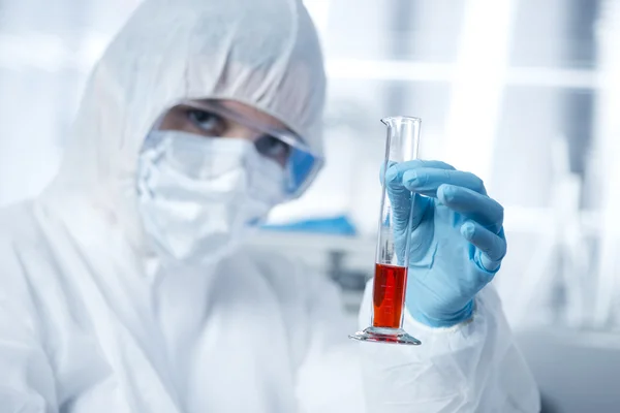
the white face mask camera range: 1007 millimetres
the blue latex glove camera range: 851 millimetres
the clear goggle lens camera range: 1082 millimetres
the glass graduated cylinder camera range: 817 millimetres
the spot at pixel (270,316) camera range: 1065 millimetres
